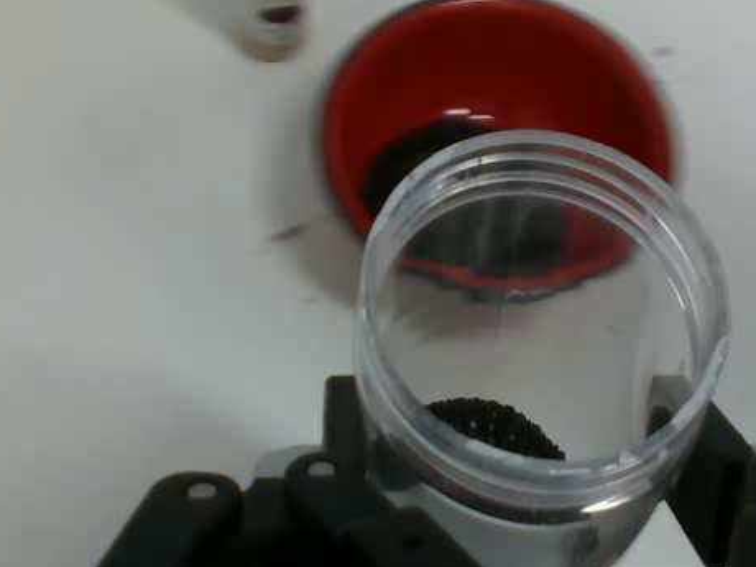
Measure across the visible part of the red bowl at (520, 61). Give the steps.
True size: about 14.4 cm
Opposite edges: (323, 130), (643, 72)
Apparent size = sqrt((643 - 323)^2 + (130 - 72)^2) = 325 px
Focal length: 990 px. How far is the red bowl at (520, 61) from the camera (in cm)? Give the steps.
Distance = focal length * true size / apparent size = 990 * 14.4 / 325 = 43.9 cm
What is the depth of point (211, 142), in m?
0.483
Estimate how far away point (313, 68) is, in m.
0.505
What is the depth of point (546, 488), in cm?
15.3
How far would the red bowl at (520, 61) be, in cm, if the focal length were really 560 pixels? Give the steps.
Distance = focal length * true size / apparent size = 560 * 14.4 / 325 = 24.8 cm
